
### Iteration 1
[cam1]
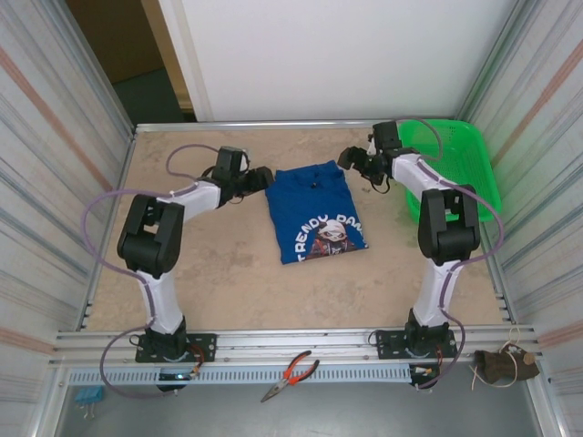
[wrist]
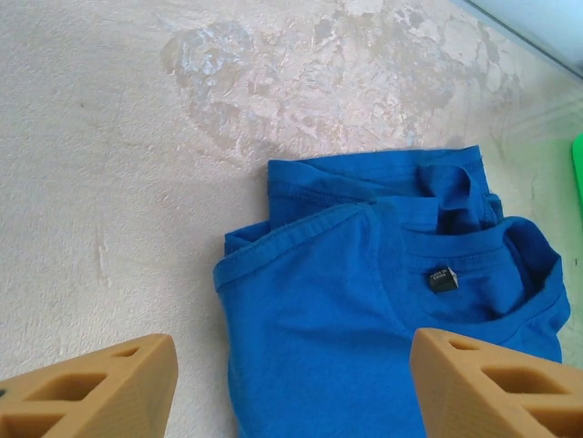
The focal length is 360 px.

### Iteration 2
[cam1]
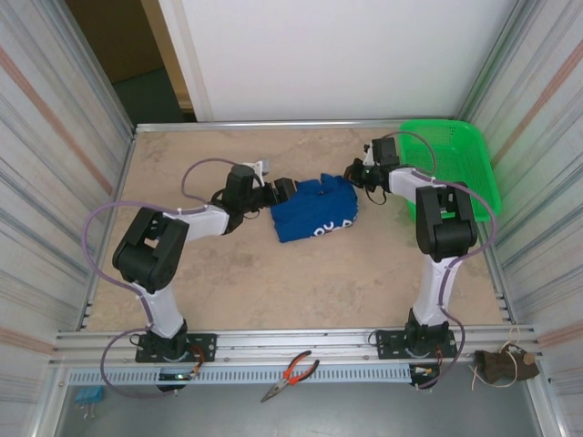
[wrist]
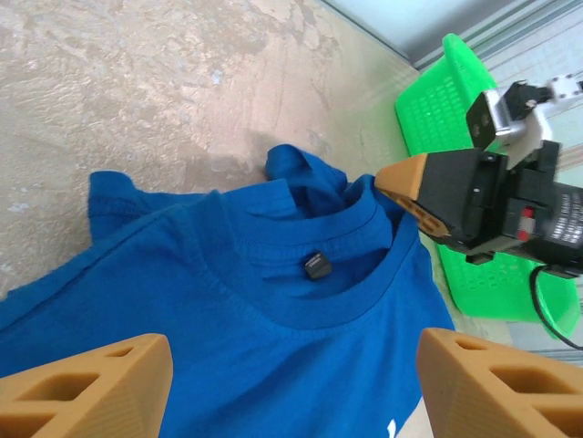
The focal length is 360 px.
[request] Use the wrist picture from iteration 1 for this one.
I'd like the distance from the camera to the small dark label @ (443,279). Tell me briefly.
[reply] Approximately 22.3 cm.
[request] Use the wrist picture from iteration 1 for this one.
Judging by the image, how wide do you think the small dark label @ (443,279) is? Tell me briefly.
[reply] 1.8 cm wide.
